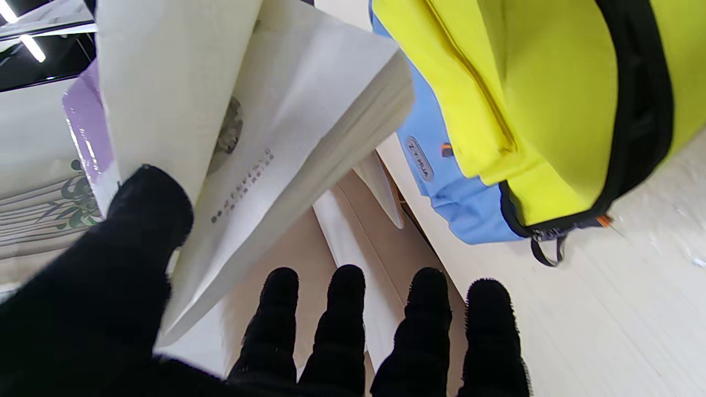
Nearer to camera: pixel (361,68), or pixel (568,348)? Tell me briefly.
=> Comparing pixel (361,68) with pixel (568,348), the nearer to the camera is pixel (361,68).
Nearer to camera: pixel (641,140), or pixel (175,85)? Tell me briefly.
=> Comparing pixel (641,140) with pixel (175,85), the nearer to the camera is pixel (175,85).
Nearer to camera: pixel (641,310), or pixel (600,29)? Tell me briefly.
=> Comparing pixel (641,310) with pixel (600,29), the nearer to the camera is pixel (600,29).
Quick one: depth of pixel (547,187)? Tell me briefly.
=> The camera is separated from pixel (547,187) by 24.4 centimetres.
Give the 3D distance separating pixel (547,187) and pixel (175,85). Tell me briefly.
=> The Euclidean distance from pixel (547,187) to pixel (175,85) measures 26.8 centimetres.
